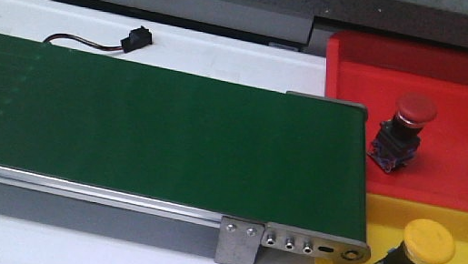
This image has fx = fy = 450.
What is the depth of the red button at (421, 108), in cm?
41.4
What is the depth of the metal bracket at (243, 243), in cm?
35.1
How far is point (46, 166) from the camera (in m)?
0.342
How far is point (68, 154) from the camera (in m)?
0.351
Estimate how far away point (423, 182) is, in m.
0.461
